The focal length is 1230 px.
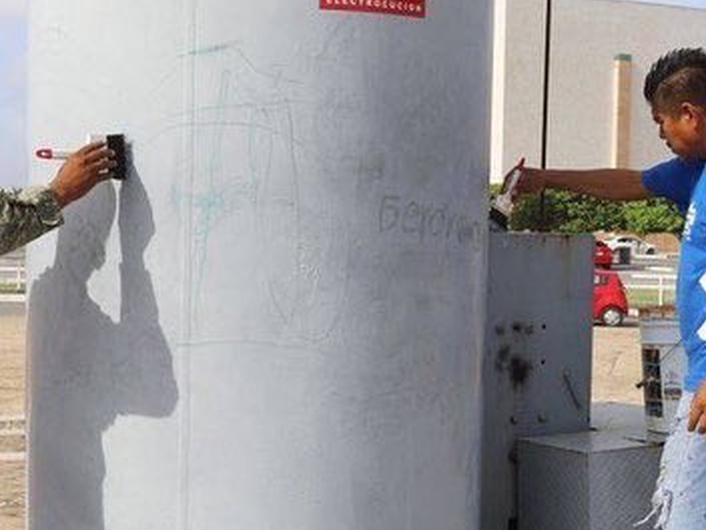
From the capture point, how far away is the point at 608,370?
47.8 ft

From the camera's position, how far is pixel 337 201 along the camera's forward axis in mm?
3431

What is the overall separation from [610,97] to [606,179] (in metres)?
70.3

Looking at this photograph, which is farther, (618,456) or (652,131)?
(652,131)

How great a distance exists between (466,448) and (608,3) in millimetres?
73560

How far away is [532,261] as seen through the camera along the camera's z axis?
4486 mm

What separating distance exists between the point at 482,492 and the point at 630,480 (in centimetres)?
51

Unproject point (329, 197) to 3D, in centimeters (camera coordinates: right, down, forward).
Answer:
(-7, -18, 342)

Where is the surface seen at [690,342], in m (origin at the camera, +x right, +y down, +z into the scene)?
(1.06, 0.25, 4.04)

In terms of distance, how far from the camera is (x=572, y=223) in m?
59.0

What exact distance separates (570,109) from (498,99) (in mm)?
6217

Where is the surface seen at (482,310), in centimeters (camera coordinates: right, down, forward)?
(40, 14, 391)

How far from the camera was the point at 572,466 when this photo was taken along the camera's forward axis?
13.9ft

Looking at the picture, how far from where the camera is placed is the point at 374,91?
3476 millimetres

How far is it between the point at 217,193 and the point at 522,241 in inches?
57.4

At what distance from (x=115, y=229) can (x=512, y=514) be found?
1881 mm

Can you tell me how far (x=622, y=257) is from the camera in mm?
51849

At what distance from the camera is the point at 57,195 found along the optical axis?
326 cm

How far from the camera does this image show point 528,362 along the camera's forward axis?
14.9 ft

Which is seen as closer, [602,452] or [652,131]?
[602,452]
